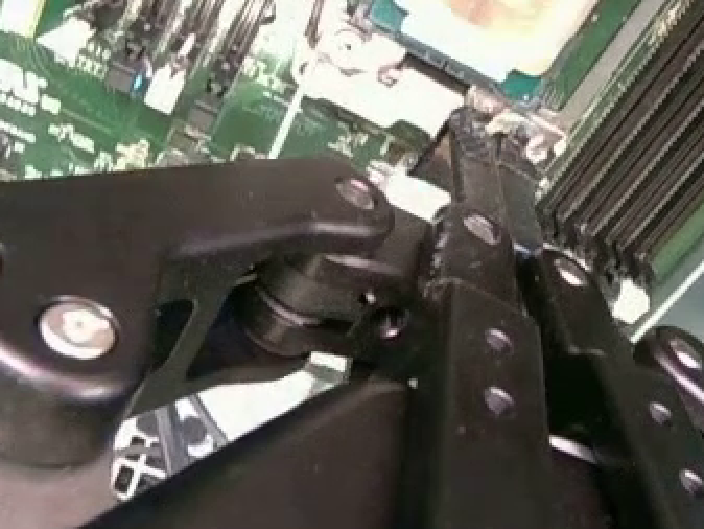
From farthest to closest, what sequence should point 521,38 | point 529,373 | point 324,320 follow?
point 521,38 → point 324,320 → point 529,373

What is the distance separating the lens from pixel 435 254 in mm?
114

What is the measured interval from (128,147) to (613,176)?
0.130m

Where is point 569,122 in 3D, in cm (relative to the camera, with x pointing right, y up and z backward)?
(5.6, 3.7, -20.9)

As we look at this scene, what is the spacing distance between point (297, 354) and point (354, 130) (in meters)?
0.116

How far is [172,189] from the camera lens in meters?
0.096

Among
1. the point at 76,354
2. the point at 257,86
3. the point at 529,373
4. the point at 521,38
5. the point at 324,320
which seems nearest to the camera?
the point at 76,354

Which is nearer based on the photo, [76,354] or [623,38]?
[76,354]

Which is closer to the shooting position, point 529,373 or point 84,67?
point 529,373

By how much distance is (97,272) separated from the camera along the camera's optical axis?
79mm

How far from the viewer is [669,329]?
123mm

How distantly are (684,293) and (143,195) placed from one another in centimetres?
18.2

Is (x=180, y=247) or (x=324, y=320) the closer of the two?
(x=180, y=247)

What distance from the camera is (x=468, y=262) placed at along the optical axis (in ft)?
0.377

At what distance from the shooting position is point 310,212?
106 mm

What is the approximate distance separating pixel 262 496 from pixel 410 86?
0.491ft

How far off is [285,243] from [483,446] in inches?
1.52

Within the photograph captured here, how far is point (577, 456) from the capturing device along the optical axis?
0.300 feet

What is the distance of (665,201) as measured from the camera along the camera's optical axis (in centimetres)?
22.2

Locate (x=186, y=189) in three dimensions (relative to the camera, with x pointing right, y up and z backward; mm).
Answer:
(-19, 9, -98)

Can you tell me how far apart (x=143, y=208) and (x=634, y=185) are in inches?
6.39

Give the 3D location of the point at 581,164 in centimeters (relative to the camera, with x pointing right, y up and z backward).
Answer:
(6.0, 2.6, -21.4)

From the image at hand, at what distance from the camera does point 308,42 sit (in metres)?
0.202
